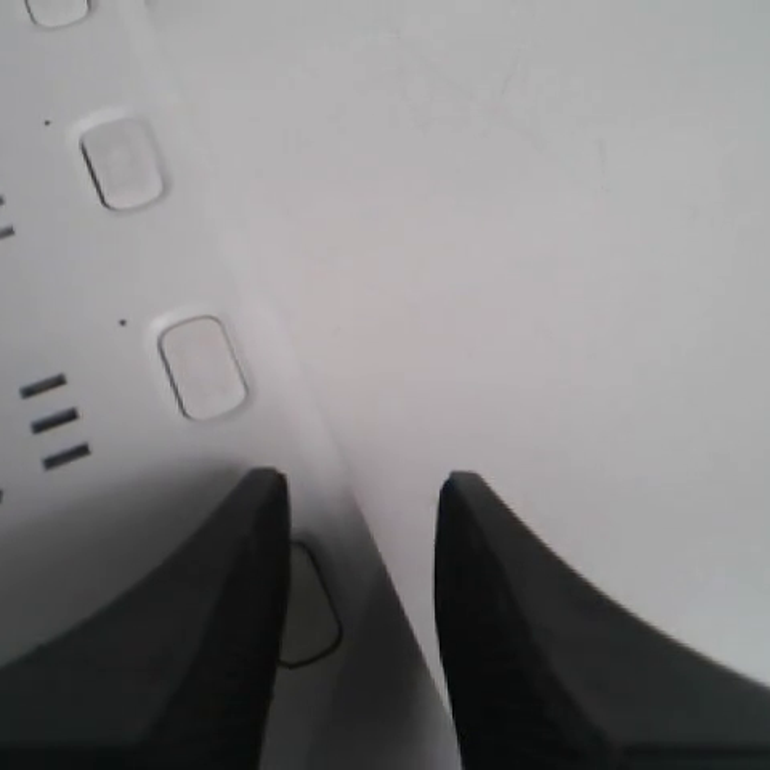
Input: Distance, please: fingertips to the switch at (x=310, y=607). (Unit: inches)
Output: The gap is 0.4in.
